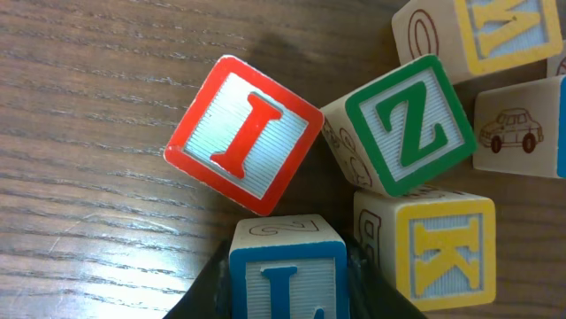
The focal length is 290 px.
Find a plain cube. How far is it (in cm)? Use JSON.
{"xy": [519, 125], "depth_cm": 9.2}
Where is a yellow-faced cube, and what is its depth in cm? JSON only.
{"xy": [488, 35], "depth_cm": 7.8}
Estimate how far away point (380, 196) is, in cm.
8.8
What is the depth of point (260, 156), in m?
0.071
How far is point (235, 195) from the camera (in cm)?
7.0
